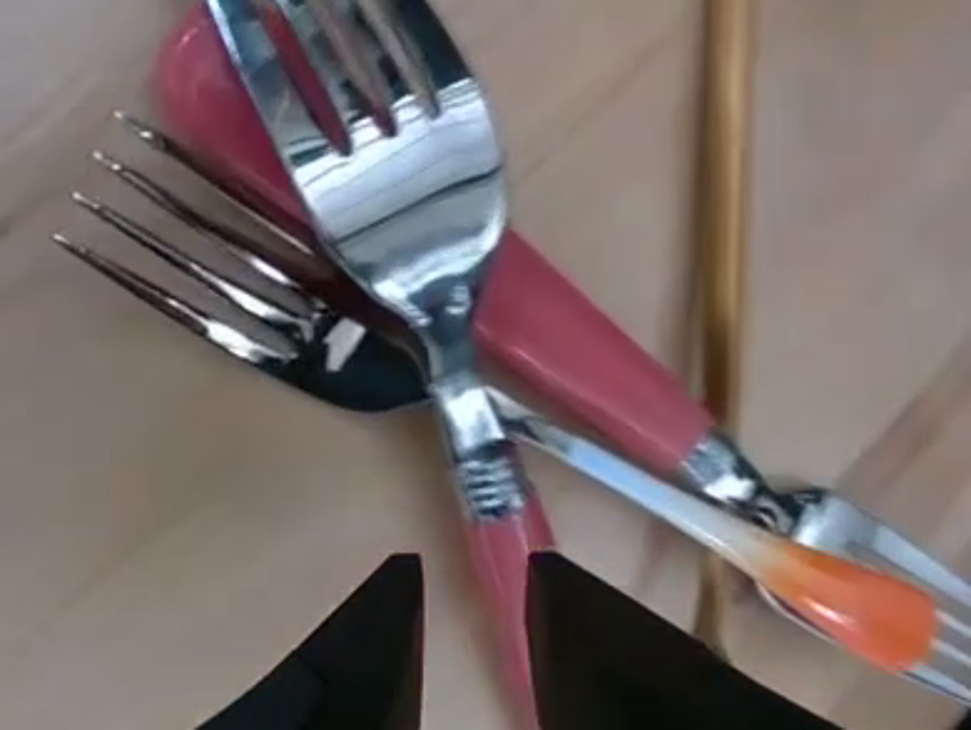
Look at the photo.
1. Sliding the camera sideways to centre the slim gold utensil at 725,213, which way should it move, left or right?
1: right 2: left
1
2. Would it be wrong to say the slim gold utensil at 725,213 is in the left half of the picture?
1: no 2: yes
2
